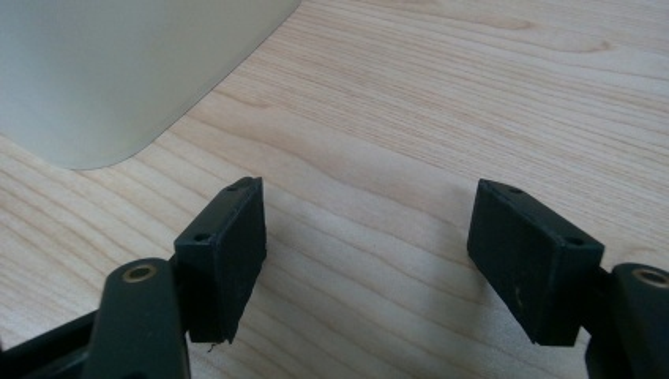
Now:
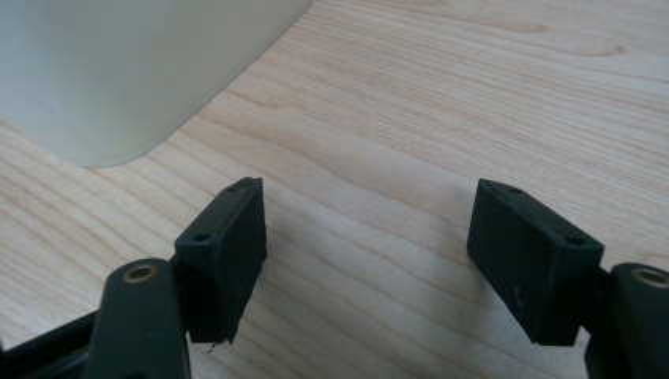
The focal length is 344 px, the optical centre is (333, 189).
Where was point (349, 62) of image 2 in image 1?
[338, 61]
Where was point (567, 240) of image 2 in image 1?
on the gripper
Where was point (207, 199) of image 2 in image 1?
[198, 200]
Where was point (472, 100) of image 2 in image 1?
[460, 97]
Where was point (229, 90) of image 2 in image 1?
[218, 90]
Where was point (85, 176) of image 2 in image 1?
[73, 178]
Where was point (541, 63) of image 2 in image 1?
[529, 60]
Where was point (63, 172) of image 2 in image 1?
[51, 175]
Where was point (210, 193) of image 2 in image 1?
[200, 194]
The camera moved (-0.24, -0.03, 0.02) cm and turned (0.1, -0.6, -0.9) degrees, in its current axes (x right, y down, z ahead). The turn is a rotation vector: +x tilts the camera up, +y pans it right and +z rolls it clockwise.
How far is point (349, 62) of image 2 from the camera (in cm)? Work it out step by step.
In image 1: (338, 61)
Lens distortion: small
Corrected for the turn = (338, 61) rotated by (-0.1, 0.6, 0.9) degrees = (344, 62)
Parallax in x = 344 - 349 = -5 px, too small to triangulate
Depth ≈ 14.7 cm
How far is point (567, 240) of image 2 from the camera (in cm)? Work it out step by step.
In image 1: it moves with the camera, so can't triangulate
Depth ≈ 6.2 cm
